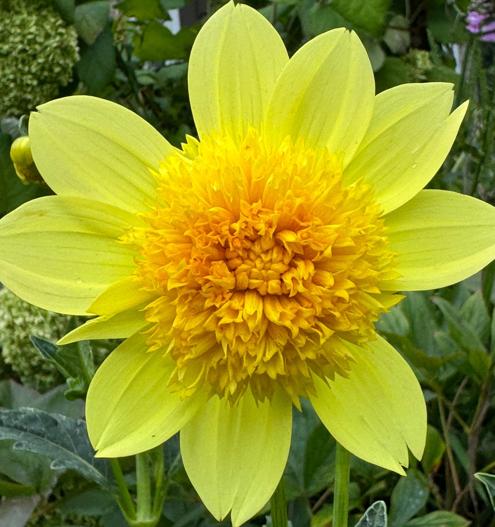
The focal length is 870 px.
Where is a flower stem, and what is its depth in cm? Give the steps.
Location: (143, 487)
Edge pixels: (142, 452), (144, 520)
Size in pixels = sqrt((144 - 142)^2 + (520 - 452)^2) = 68 px
Physical size: about 1.7 cm
Distance from the camera = focal length * physical size / size in pixels = 870 * 1.7 / 68 = 21.8 cm
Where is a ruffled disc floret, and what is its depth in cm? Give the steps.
Location: (261, 265)
Edge pixels: (230, 137), (295, 403)
Size in pixels = sqrt((295 - 230)^2 + (403 - 137)^2) = 274 px
Physical size: about 5.8 cm
Distance from the camera = focal length * physical size / size in pixels = 870 * 5.8 / 274 = 18.4 cm
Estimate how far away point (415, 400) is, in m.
0.193
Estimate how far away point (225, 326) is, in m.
0.183
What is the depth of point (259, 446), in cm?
19.2
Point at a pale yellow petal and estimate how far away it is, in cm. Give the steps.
Location: (96, 151)
Edge pixels: (30, 121), (154, 180)
Size in pixels = sqrt((154 - 30)^2 + (180 - 121)^2) = 137 px
Physical size: about 3.1 cm
Distance from the camera = focal length * physical size / size in pixels = 870 * 3.1 / 137 = 19.7 cm
